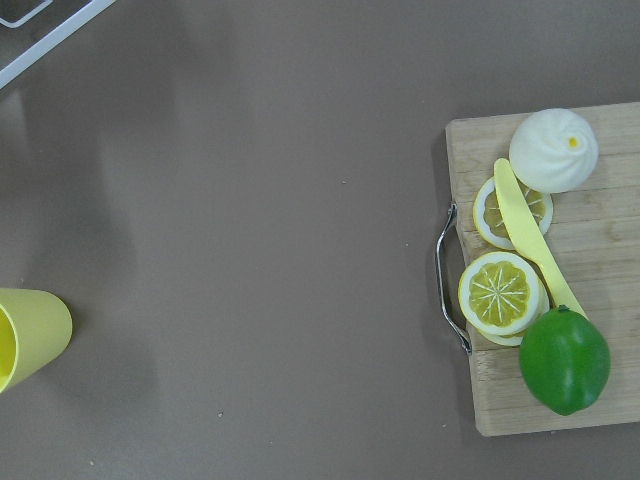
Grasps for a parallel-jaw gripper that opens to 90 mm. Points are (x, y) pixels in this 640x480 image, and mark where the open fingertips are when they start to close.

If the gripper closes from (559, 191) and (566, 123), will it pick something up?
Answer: No

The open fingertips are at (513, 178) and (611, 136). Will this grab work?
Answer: No

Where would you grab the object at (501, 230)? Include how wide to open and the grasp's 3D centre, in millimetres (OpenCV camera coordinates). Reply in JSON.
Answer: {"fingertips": [[448, 278], [571, 274]], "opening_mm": 90, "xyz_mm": [140, 25, 343]}

